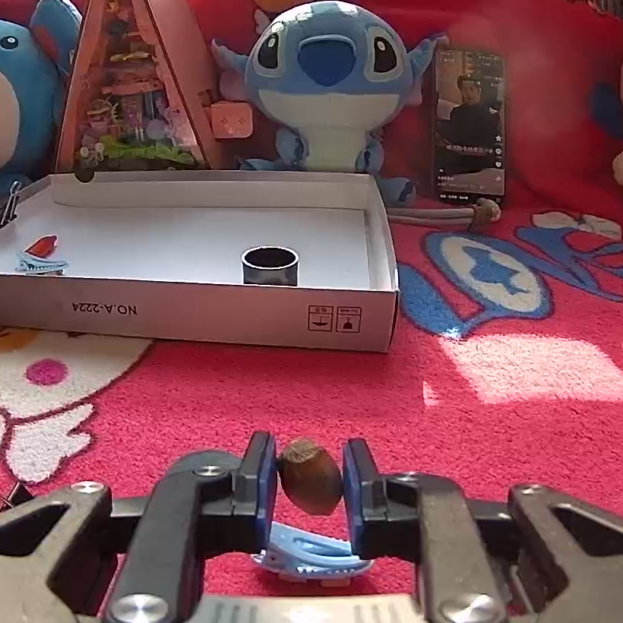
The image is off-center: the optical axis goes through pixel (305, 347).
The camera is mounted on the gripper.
**Question:** quick one: x, y, z of the brown nut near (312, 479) from the camera in cm? axes x right, y down, z forward.
**Answer:** [0.1, 3.6, 11.6]

